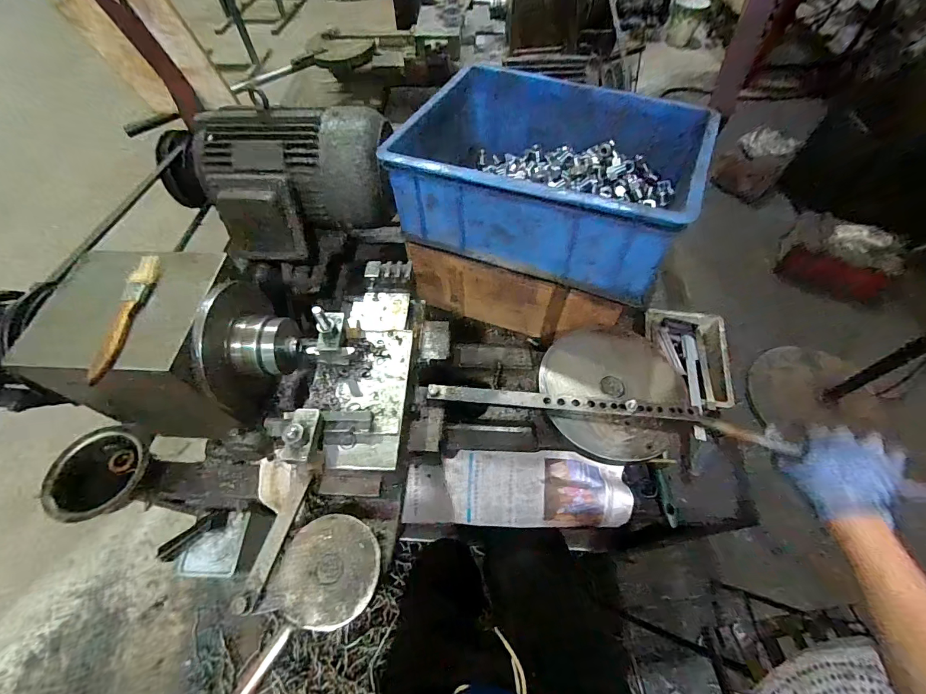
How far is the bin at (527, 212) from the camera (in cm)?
60.0
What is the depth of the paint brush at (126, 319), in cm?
40.2
